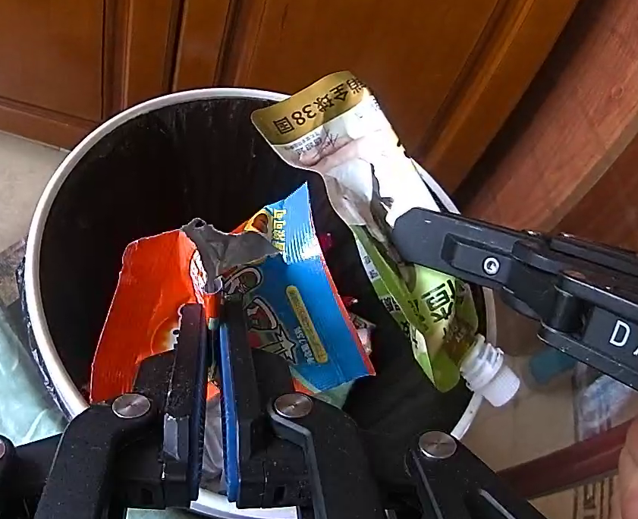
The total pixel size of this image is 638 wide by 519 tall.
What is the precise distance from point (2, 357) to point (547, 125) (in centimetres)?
66.8

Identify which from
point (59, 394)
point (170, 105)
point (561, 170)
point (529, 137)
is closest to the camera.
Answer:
point (59, 394)

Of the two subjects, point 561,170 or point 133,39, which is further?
point 561,170

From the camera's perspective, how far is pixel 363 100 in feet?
0.534

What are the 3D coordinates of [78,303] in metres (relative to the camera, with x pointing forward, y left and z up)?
(0.167, 0.093, -0.019)

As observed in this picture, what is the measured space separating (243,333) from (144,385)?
0.084 ft

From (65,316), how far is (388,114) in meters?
0.522

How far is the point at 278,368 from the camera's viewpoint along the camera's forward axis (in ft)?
0.322

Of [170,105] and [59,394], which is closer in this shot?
[59,394]

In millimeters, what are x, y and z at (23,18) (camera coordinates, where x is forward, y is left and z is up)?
(471, 383, 320)

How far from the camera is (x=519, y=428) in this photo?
74.0 centimetres

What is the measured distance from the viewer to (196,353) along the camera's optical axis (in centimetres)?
9.6

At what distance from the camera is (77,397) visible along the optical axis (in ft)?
0.391

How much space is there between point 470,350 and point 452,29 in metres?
0.441

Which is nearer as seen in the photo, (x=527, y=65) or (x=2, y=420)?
(x=2, y=420)

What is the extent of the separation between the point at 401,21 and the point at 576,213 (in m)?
0.317

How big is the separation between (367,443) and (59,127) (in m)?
0.736

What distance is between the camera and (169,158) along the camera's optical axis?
0.715ft

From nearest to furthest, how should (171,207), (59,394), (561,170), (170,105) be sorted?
(59,394) < (170,105) < (171,207) < (561,170)

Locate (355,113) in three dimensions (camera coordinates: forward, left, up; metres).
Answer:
(0.162, -0.014, 0.051)

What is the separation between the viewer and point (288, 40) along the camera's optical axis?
509 mm

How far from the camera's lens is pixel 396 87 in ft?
1.818

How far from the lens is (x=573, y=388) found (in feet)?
2.558
